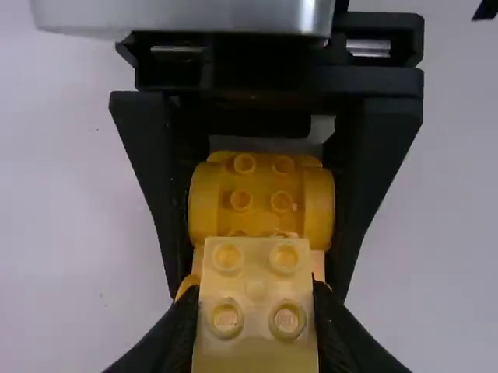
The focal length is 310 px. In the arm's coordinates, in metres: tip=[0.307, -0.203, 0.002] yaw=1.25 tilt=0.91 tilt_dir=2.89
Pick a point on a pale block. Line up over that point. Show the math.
Pale block: pixel (256, 268)
Spot straight below the gripper: (257, 299)
Error right in the image ≈ 0.001 m
Error up in the image ≈ 0.008 m
Image right, in the arm's axes = (cos(yaw), sin(yaw)) = (cos(1.25), sin(1.25)) = (0.315, 0.949)
Image up, in the arm's axes = (-sin(yaw), cos(yaw)) = (-0.949, 0.315)
Move = error right × image right + error up × image up = 0.001 × (0.315, 0.949) + 0.008 × (-0.949, 0.315) = (-0.007, 0.003) m
Target = tip + move = (0.307, -0.203) + (-0.007, 0.003) = (0.300, -0.200) m
Distance to move = √((-0.007)² + 0.003²) = 0.008 m
Lined up before moving (within 0.02 m)? 0.008 < 0.02, so yes
